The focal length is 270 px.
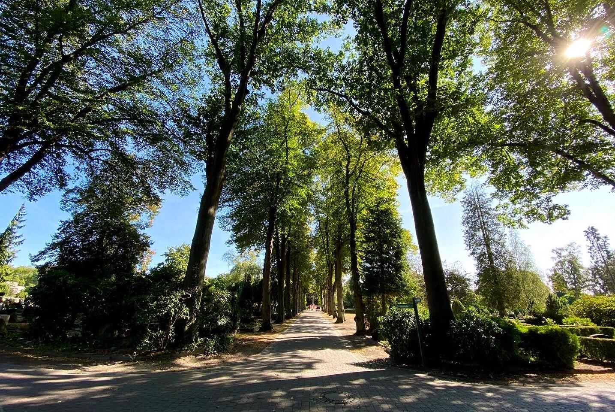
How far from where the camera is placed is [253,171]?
17906 mm

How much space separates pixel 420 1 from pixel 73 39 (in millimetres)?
13450

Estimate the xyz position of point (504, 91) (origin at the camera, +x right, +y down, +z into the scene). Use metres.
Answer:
(8.81, -5.10, 11.87)

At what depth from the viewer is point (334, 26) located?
38.0 feet

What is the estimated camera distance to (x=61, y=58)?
10.2 metres

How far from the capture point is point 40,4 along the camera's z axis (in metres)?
9.98

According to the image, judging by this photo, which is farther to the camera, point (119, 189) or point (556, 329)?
point (119, 189)

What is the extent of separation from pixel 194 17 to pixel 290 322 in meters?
24.6

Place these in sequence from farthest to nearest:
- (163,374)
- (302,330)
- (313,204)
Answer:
1. (313,204)
2. (302,330)
3. (163,374)

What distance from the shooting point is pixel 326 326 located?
22.6m

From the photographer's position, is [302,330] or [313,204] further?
[313,204]

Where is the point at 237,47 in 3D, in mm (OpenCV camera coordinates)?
(-3078, -6959, 11703)

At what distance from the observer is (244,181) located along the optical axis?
1805 cm

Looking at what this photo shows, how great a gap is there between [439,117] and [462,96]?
0.99 m

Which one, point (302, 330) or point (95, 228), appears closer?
point (95, 228)

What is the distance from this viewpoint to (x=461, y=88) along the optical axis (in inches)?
443

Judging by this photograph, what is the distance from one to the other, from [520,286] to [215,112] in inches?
1197

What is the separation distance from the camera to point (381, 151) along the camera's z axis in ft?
47.0

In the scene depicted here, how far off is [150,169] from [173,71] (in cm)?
556

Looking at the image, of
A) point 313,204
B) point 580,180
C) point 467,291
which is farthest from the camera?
point 467,291

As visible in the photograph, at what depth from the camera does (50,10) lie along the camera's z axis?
8.80 metres

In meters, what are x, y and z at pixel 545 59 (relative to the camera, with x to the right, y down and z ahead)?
(9.31, -5.75, 10.40)

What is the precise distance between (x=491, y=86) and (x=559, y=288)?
61.4 m
